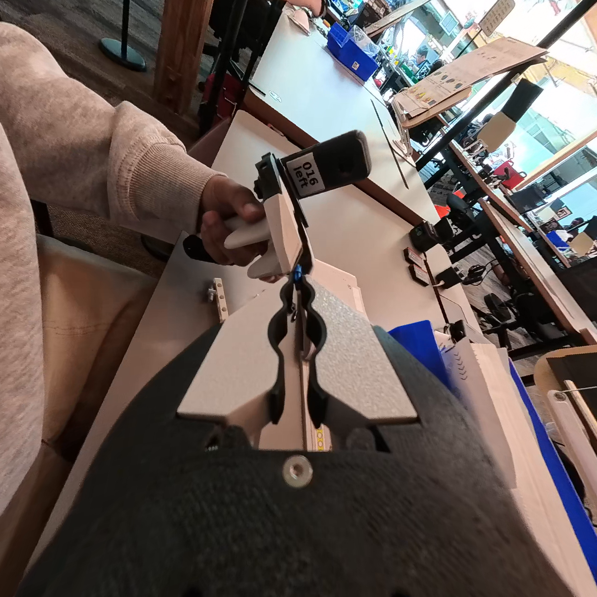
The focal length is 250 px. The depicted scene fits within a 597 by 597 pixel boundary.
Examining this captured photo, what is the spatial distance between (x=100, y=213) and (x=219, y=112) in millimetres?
1466

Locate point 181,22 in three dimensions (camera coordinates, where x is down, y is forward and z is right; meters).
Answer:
(-1.406, 1.275, -0.594)

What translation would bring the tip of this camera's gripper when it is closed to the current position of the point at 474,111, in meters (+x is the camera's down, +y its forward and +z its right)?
(-0.915, 1.090, 0.874)

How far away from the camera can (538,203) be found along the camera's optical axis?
2531 millimetres

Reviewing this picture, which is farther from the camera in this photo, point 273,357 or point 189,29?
point 189,29

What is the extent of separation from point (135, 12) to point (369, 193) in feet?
8.852

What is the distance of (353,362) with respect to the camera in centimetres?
7.9

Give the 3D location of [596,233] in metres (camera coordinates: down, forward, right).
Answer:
(-0.832, 3.213, 3.819)

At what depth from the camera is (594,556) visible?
0.284 meters

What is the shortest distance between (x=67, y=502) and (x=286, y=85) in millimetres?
933

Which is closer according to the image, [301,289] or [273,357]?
[273,357]

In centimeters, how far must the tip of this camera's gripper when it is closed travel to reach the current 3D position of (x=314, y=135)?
63.8

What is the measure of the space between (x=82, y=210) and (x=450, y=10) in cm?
657.9

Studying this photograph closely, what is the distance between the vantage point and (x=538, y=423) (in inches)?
14.01

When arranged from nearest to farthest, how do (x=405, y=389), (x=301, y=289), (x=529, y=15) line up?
(x=405, y=389)
(x=301, y=289)
(x=529, y=15)

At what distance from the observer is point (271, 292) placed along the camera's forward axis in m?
0.113

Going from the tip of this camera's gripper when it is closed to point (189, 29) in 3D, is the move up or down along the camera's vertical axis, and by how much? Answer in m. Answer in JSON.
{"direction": "up", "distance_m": 1.378}

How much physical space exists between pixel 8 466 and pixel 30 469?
51 mm

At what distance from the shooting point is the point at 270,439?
249 millimetres

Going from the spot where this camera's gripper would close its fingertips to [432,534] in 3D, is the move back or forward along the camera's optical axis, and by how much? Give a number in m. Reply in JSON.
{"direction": "back", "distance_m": 0.111}

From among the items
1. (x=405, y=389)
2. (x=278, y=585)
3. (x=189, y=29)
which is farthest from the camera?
(x=189, y=29)

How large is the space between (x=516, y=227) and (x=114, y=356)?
2.995m

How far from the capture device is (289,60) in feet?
2.842

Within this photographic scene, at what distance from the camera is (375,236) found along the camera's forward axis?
61.2 centimetres

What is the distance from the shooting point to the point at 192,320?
0.871 ft

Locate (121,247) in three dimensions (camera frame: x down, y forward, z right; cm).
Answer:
(-20.2, 99.3, -70.1)

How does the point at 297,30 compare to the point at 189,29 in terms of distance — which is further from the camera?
the point at 189,29
